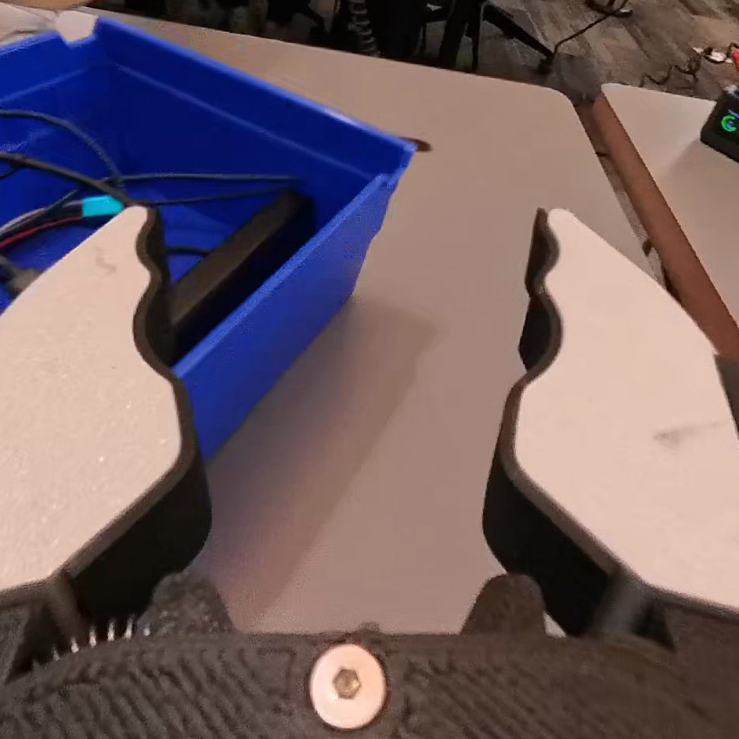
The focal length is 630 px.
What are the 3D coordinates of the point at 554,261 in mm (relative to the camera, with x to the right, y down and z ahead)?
(31, -20, 107)

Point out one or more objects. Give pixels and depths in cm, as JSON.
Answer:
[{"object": "dark hub", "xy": [239, 268], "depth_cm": 29.4}, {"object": "bin", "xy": [287, 276], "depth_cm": 23.5}]

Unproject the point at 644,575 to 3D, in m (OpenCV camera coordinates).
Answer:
(0.027, 0.019, 0.068)

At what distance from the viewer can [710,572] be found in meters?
0.069

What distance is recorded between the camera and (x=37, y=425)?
7.8 centimetres

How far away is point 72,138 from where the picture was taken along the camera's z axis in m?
0.348

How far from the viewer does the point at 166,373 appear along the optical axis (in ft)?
0.286

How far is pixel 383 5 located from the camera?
1.830 metres

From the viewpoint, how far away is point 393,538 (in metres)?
0.285

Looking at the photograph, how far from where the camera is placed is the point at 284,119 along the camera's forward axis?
0.325m

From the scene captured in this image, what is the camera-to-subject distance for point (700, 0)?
3527 millimetres
